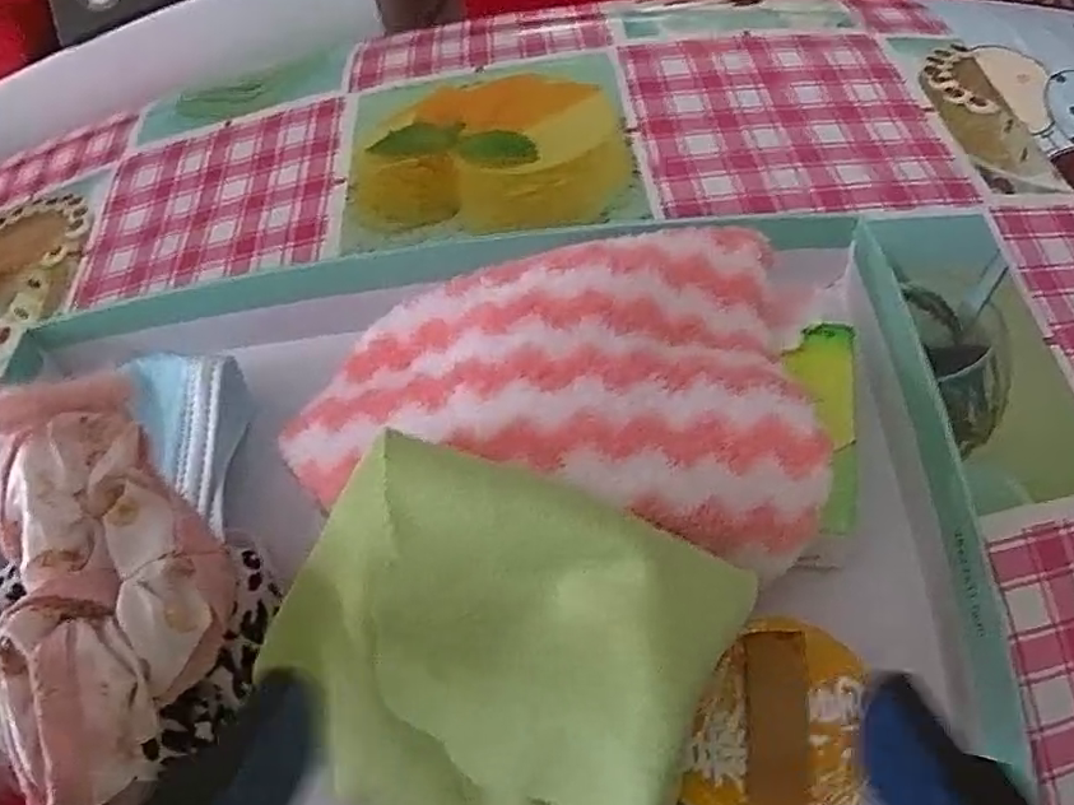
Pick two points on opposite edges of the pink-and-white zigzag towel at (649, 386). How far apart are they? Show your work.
Real span ~ 10.7 cm
Opposite edges: (354, 343), (813, 410)
Span in the image = sqrt((813 - 354)**2 + (410 - 343)**2) = 464 px
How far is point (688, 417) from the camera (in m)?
0.15
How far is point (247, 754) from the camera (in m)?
0.08
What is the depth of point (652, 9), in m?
0.33
